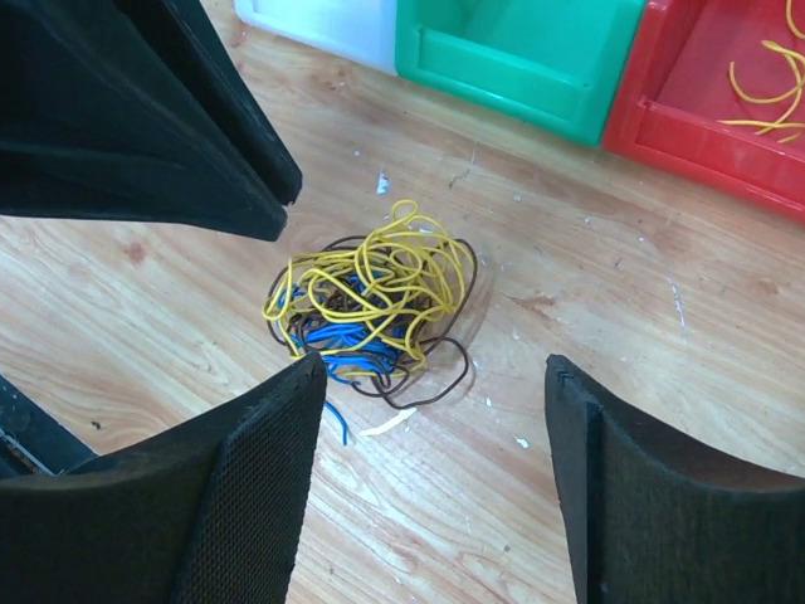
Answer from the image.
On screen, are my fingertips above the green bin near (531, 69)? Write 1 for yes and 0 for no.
0
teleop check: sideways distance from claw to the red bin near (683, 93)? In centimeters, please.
right 12.4
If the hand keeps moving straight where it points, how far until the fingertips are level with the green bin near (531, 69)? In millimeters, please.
172
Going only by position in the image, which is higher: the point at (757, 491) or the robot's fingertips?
the robot's fingertips
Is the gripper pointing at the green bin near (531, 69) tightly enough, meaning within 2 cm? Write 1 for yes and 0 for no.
0
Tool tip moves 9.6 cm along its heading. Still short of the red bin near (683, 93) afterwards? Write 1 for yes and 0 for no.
1
